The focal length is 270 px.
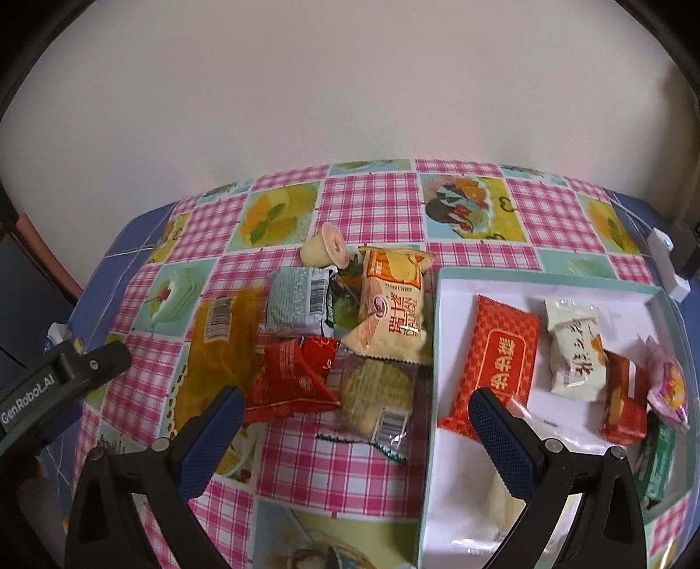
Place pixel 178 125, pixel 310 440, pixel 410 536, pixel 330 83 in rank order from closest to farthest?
1. pixel 410 536
2. pixel 310 440
3. pixel 330 83
4. pixel 178 125

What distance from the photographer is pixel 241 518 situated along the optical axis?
0.14m

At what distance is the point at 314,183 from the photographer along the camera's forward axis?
0.33 meters

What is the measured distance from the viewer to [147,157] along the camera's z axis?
353 mm

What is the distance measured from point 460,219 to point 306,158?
9.66 inches

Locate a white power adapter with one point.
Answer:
(666,265)

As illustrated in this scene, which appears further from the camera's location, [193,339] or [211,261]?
[211,261]

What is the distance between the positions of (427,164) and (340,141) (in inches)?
5.03

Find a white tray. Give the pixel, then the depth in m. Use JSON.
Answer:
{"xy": [451, 280], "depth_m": 0.207}

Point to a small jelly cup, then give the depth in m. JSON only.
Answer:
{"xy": [326, 250], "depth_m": 0.229}

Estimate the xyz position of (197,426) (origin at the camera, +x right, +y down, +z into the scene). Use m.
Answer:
(-0.051, 0.038, 0.071)

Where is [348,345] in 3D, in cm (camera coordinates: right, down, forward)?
(-0.5, 2.6, 18.7)

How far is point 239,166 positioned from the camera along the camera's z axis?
376 millimetres

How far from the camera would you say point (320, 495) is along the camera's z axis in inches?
5.90

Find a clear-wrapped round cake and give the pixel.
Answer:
(379,394)

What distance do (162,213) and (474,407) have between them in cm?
61.4

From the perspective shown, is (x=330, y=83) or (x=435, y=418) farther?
(x=330, y=83)

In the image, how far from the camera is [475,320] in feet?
0.64

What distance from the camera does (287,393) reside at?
0.15m

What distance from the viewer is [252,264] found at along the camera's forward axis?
28.3 cm

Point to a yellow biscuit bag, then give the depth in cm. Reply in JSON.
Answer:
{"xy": [394, 315], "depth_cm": 18.2}

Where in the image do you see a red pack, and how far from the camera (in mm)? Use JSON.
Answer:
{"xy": [497, 363], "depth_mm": 168}

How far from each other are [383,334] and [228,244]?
246mm
